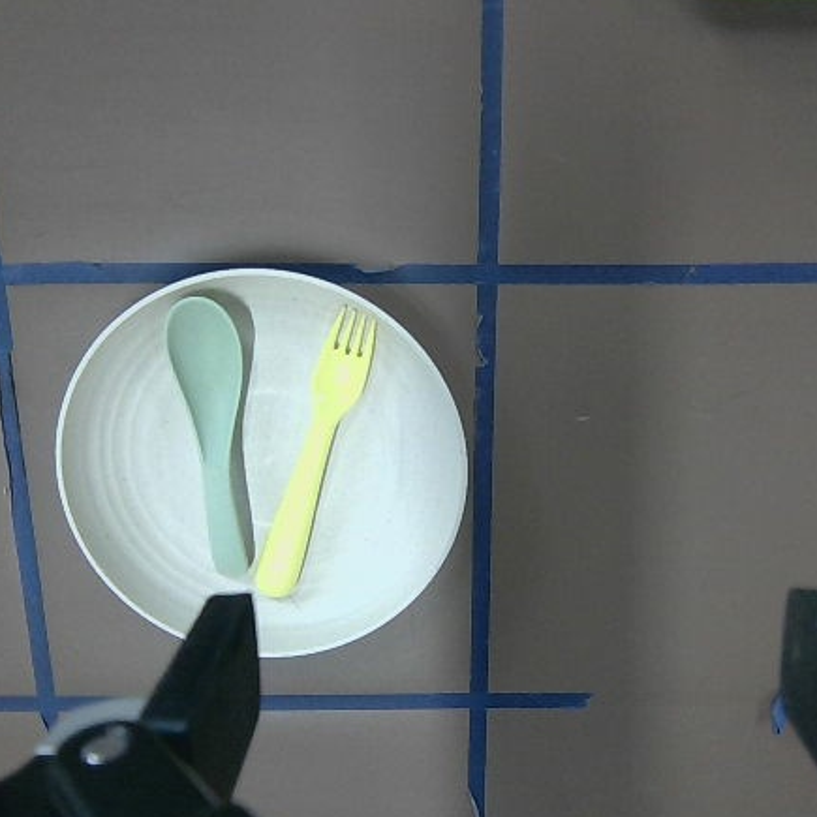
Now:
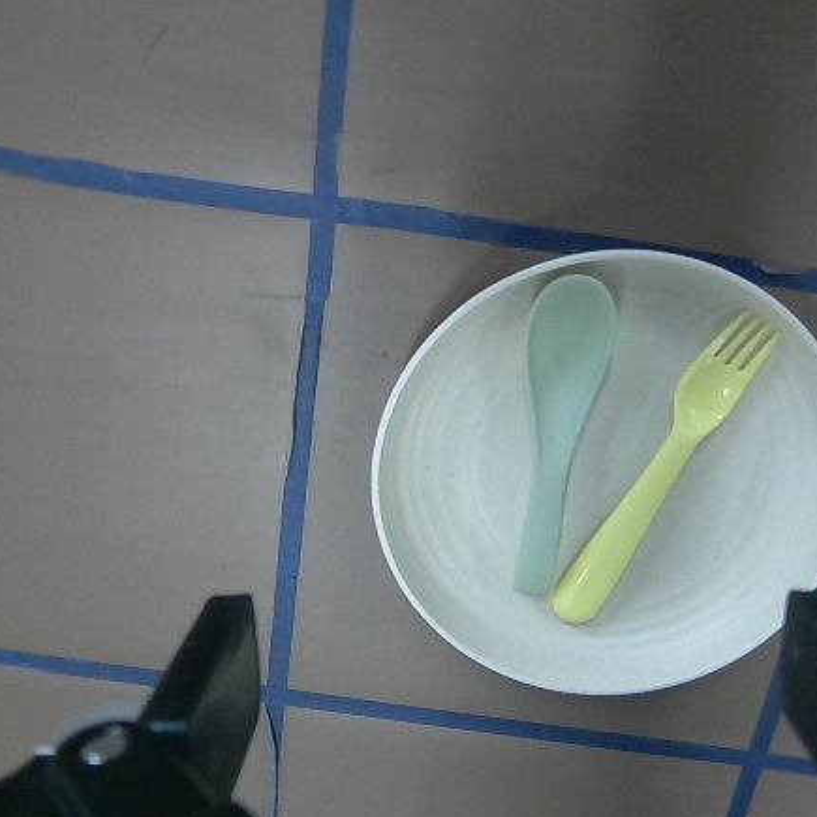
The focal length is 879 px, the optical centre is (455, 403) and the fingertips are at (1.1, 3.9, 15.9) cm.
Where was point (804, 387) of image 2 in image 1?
[413, 364]
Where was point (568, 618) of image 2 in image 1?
[271, 594]
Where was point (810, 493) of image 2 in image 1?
[443, 453]
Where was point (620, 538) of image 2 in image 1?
[296, 516]
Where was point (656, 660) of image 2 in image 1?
[351, 618]
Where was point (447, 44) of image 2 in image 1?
[62, 130]
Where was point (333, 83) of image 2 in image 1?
out of view
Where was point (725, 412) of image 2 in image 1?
[357, 394]
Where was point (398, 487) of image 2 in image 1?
[96, 500]
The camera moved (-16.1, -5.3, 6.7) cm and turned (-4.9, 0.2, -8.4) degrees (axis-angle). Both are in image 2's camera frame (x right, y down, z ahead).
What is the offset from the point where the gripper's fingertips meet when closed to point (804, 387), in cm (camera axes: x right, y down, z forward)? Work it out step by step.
Same point in image 1: (413, 364)
Lens distortion: small
Corrected for the turn = (413, 364) rotated by (4.9, -0.2, 8.4) degrees = (421, 282)
Disparity in x = 421 − 804 = -383 px
Pixels from centre = 421 − 455 = -34 px
Depth = (focal length × move right − pixels from centre × move ahead) / disparity = (879 × (-16.1) − (-34) × 6.7) / (-383) = (-14151.9 − (-227.8)) / (-383) = -13924.1 / (-383) = 36.4 cm
Right of the camera = (x − centre x) × depth / focal length = (804 − 455) × 36.4 / 879 = 14.5 cm
Down from the camera = (y − centre y) × depth / focal length = (387 − 403) × 36.4 / 879 = -0.7 cm
From the fingertips = (right, down, depth) − fingertips = (14.5, -0.7, 36.4) − (1.1, 3.9, 15.9) = (13.4, -4.6, 20.5) cm
Between the fingers? no
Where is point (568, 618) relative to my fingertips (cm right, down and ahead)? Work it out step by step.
Same point in image 1: (271, 594)
Lens distortion: small
Corrected for the turn = (271, 594) rotated by (4.9, -0.2, 8.4) degrees = (250, 488)
Disparity in x = 250 − 568 = -318 px
Pixels from centre = 250 − 455 = -205 px
Depth = (focal length × move right − pixels from centre × move ahead) / disparity = (879 × (-16.1) − (-205) × 6.7) / (-318) = (-14151.9 − (-1373.5)) / (-318) = -12778.4 / (-318) = 40.2 cm
Right of the camera = (x − centre x) × depth / focal length = (568 − 455) × 40.2 / 879 = 5.2 cm
Down from the camera = (y − centre y) × depth / focal length = (618 − 403) × 40.2 / 879 = 9.8 cm
From the fingertips = (right, down, depth) − fingertips = (5.2, 9.8, 40.2) − (1.1, 3.9, 15.9) = (4.1, 5.9, 24.3) cm
Between the fingers? no
